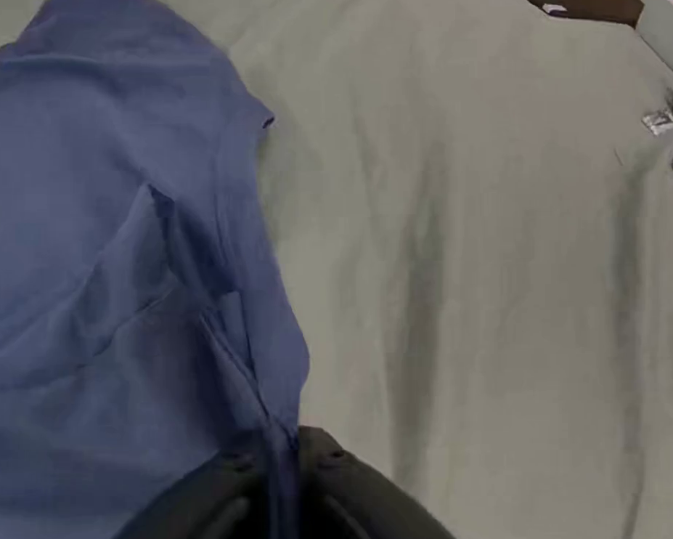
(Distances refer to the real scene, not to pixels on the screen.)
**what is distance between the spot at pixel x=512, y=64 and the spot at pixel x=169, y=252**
29.0cm.

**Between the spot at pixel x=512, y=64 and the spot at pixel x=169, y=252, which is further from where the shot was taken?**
The spot at pixel x=512, y=64.

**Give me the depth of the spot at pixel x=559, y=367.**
17.8cm.

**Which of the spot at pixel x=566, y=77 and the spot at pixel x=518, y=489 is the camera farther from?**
The spot at pixel x=566, y=77.

